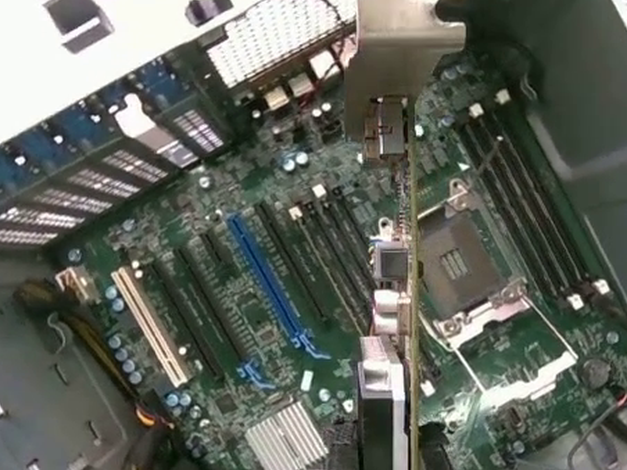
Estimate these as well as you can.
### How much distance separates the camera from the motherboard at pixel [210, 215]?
0.374 metres

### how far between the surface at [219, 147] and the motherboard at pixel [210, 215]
0.045 metres

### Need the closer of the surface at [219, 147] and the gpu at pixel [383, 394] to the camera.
the gpu at pixel [383, 394]

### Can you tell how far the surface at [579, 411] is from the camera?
0.362 metres

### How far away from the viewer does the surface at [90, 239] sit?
0.379 metres

